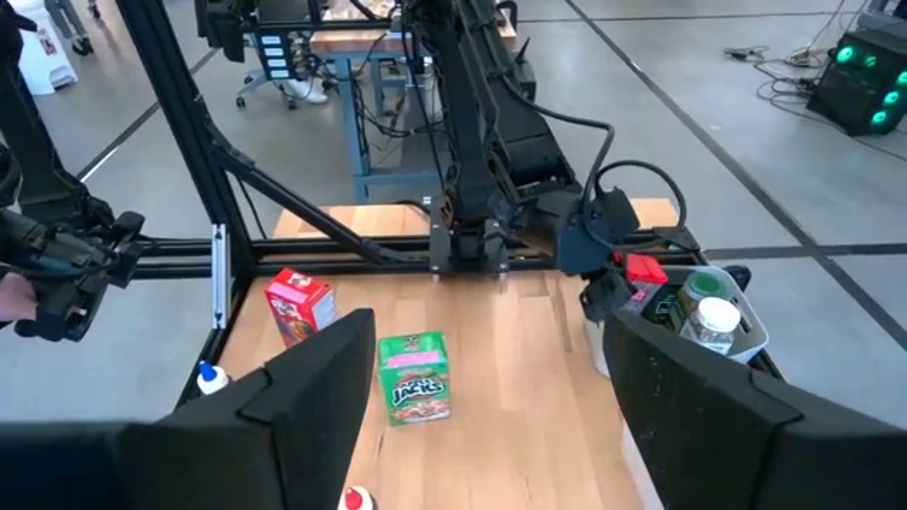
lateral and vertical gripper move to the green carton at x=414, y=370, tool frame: 4.9 cm to the left, 22.9 cm down
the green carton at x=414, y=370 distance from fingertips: 38.9 cm
